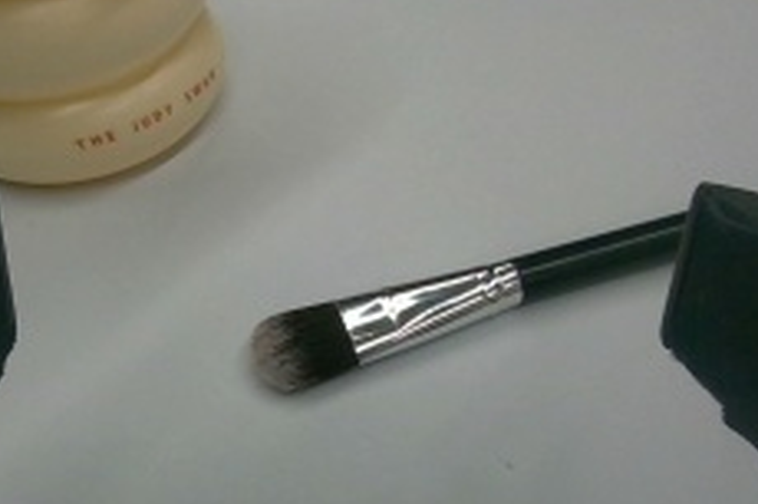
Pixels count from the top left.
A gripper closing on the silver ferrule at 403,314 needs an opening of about 14 millimetres.
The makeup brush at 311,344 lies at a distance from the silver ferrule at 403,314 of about 24 millimetres.
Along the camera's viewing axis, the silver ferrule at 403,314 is 177 millimetres out.
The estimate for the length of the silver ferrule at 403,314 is 47 millimetres.
